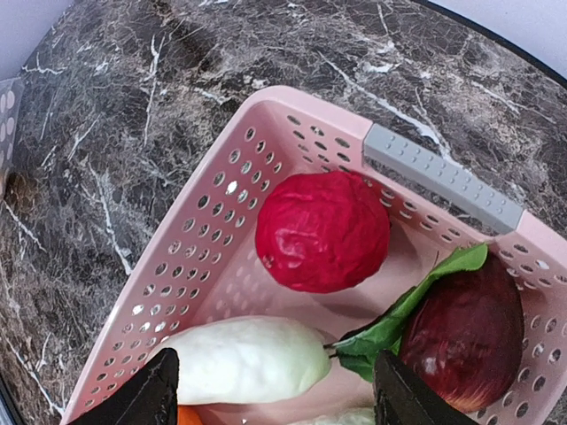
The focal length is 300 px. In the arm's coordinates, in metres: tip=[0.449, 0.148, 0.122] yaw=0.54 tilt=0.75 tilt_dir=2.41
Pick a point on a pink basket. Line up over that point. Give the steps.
Pink basket: pixel (199, 274)
Spot straight below the gripper: (307, 340)
Offset right in the image: about -0.073 m
Offset up in the image: about 0.038 m
Image right, in the arm's axes = (cos(yaw), sin(yaw)) = (cos(0.54), sin(0.54)) = (0.858, 0.514)
Image up, in the arm's axes = (-sin(yaw), cos(yaw)) = (-0.514, 0.858)
Move = offset right * image right + offset up * image up = -0.073 * (0.858, 0.514) + 0.038 * (-0.514, 0.858) = (-0.082, -0.005) m
Target = tip + move = (0.449, 0.148) + (-0.082, -0.005) = (0.367, 0.143) m
Length of the move = sqrt((-0.082)^2 + (-0.005)^2) = 0.082 m
Lined up before the move (within 0.02 m)? 0.082 >= 0.02, so no
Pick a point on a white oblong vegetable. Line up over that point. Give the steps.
White oblong vegetable: pixel (249, 359)
Spot straight below the gripper: (307, 340)
Offset right in the image: about -0.029 m
Offset up in the image: about -0.009 m
Image right, in the arm's axes = (cos(yaw), sin(yaw)) = (cos(0.54), sin(0.54)) = (0.858, 0.514)
Image up, in the arm's axes = (-sin(yaw), cos(yaw)) = (-0.514, 0.858)
Move = offset right * image right + offset up * image up = -0.029 * (0.858, 0.514) + (-0.009) * (-0.514, 0.858) = (-0.020, -0.023) m
Target = tip + move = (0.449, 0.148) + (-0.020, -0.023) = (0.429, 0.125) m
Length of the move = sqrt((-0.020)^2 + (-0.023)^2) = 0.030 m
Lined up before the move (within 0.02 m)? 0.030 >= 0.02, so no
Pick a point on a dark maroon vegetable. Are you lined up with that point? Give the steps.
Dark maroon vegetable: pixel (463, 334)
Spot straight below the gripper: (307, 340)
Offset right in the image: about 0.076 m
Offset up in the image: about 0.002 m
Image right, in the arm's axes = (cos(yaw), sin(yaw)) = (cos(0.54), sin(0.54)) = (0.858, 0.514)
Image up, in the arm's axes = (-sin(yaw), cos(yaw)) = (-0.514, 0.858)
Move = offset right * image right + offset up * image up = 0.076 * (0.858, 0.514) + 0.002 * (-0.514, 0.858) = (0.064, 0.041) m
Target = tip + move = (0.449, 0.148) + (0.064, 0.041) = (0.513, 0.189) m
Length of the move = sqrt(0.064^2 + 0.041^2) = 0.076 m
Lined up (within 0.02 m)? 0.076 >= 0.02, so no
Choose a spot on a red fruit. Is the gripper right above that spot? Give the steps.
Red fruit: pixel (323, 223)
Spot straight below the gripper: (307, 340)
Offset right in the image: about 0.013 m
Offset up in the image: about 0.056 m
Image right, in the arm's axes = (cos(yaw), sin(yaw)) = (cos(0.54), sin(0.54)) = (0.858, 0.514)
Image up, in the arm's axes = (-sin(yaw), cos(yaw)) = (-0.514, 0.858)
Move = offset right * image right + offset up * image up = 0.013 * (0.858, 0.514) + 0.056 * (-0.514, 0.858) = (-0.018, 0.055) m
Target = tip + move = (0.449, 0.148) + (-0.018, 0.055) = (0.431, 0.203) m
Length of the move = sqrt((-0.018)^2 + 0.055^2) = 0.058 m
Lined up (within 0.02 m)? 0.058 >= 0.02, so no
